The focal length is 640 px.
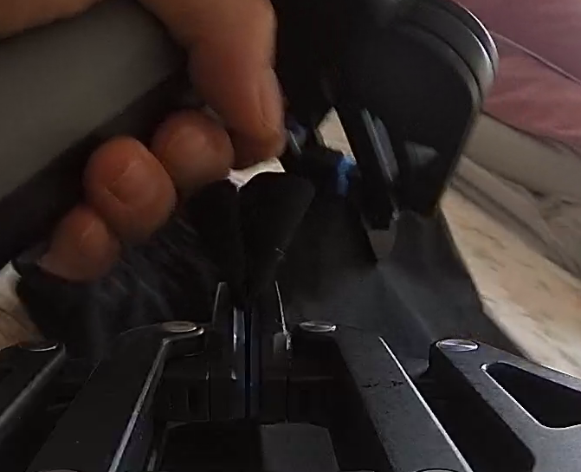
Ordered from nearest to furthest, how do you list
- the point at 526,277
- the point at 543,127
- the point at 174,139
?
the point at 174,139, the point at 526,277, the point at 543,127

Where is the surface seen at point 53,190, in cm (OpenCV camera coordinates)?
(-4.7, -0.8, 12.2)

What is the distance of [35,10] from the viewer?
0.109m

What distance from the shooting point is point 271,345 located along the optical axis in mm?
105

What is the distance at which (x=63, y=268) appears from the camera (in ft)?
0.432

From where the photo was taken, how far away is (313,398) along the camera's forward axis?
0.319ft

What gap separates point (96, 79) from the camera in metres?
0.119

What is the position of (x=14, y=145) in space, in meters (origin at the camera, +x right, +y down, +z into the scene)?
(-0.051, -0.016, 0.111)

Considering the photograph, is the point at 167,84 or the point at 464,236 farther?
the point at 464,236

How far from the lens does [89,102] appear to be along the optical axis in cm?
12.0

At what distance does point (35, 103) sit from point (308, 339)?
6.6cm

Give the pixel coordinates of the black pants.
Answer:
[259,226]

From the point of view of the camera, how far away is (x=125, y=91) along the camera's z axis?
124 millimetres

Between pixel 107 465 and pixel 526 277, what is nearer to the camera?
pixel 107 465

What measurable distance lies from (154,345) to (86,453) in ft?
0.102

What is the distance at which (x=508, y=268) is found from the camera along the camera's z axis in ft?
1.753

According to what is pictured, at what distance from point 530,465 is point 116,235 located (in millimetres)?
99

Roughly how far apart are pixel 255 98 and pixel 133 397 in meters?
0.078
